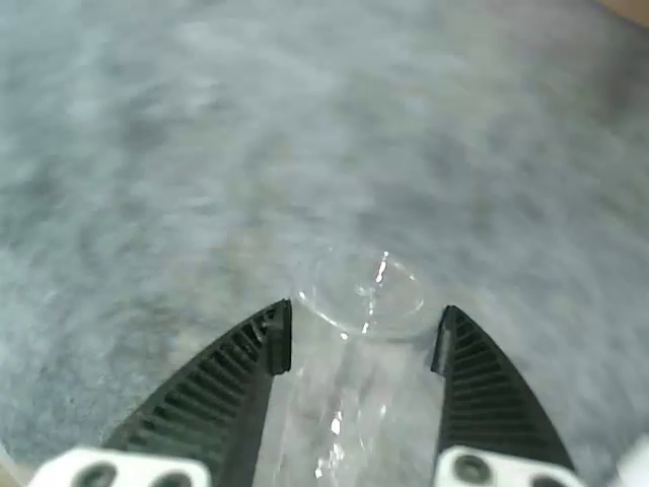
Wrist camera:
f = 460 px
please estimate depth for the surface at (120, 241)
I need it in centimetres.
17.0 cm.
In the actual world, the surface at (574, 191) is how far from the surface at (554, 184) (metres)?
0.007 m.
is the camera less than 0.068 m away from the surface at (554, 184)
No.
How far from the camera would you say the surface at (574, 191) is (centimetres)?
15.7 cm.
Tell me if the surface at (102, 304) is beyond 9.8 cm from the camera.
Yes.
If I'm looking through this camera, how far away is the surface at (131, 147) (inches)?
6.4 in.
